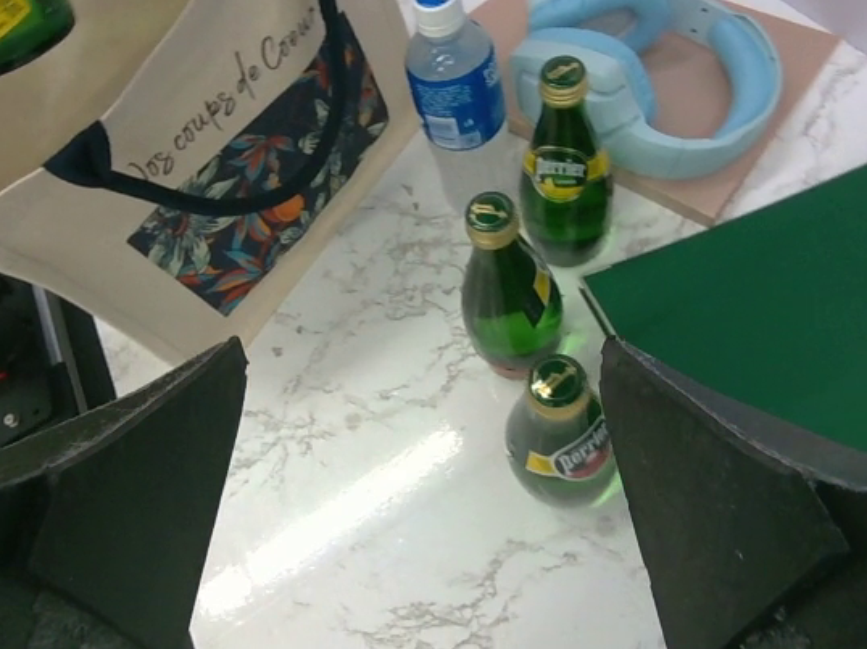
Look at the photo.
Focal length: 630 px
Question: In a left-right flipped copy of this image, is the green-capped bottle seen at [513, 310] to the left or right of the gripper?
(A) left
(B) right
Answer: (A) left

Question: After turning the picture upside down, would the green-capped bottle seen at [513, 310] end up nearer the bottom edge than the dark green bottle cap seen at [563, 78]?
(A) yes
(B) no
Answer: (B) no

